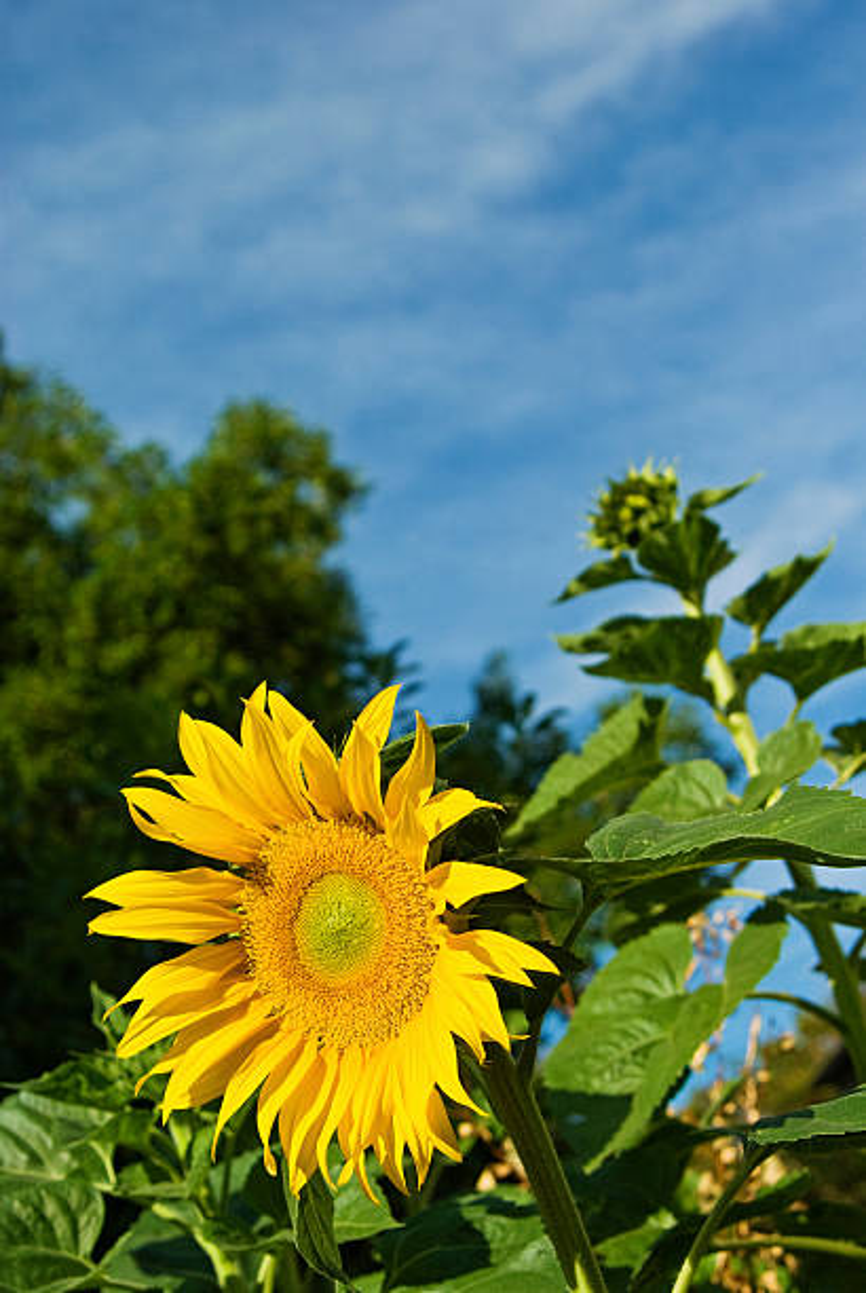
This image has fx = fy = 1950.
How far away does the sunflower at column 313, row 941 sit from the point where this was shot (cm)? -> 78.0 cm
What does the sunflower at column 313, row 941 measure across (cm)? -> 20.0 cm
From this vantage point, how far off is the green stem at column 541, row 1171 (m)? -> 0.734 m
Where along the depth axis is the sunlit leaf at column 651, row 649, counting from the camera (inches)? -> 44.9 in
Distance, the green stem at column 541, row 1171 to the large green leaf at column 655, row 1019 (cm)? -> 27.6 cm
